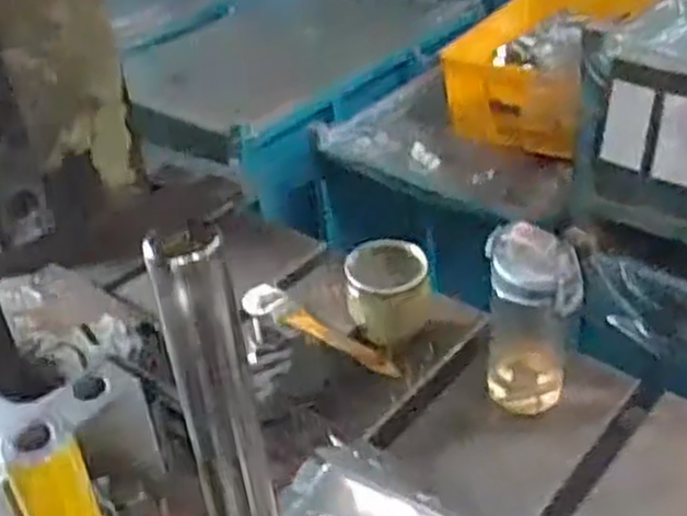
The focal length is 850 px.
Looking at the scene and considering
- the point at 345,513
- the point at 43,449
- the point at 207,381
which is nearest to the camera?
the point at 207,381

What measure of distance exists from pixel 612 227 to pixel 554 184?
237 millimetres

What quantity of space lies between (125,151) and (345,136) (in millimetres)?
1129

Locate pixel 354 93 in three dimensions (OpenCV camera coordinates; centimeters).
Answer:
(3.4, -48.8, 253.3)

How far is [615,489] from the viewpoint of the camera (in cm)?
80.3

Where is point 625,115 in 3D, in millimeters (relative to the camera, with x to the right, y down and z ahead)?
(518, -262, 1581)

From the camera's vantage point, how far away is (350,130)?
2.20 m

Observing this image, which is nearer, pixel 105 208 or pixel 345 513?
pixel 345 513

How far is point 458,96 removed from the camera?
2206 mm

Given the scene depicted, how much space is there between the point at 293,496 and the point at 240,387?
0.31 m

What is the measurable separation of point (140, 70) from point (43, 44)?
160.7 centimetres

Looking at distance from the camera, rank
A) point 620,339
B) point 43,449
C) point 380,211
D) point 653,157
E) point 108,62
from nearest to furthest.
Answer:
point 43,449
point 108,62
point 653,157
point 620,339
point 380,211

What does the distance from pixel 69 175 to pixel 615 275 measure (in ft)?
3.73

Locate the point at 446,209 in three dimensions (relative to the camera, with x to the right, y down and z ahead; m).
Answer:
(0.248, -0.116, 2.058)

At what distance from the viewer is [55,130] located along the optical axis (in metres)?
1.03

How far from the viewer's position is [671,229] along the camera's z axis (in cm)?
167.9

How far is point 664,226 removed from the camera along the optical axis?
1673 mm

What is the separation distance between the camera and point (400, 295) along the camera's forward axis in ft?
2.72

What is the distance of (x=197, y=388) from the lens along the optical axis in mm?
363

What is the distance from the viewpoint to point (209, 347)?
350 mm

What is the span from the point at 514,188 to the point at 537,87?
25.7cm

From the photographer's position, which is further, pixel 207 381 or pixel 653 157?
pixel 653 157
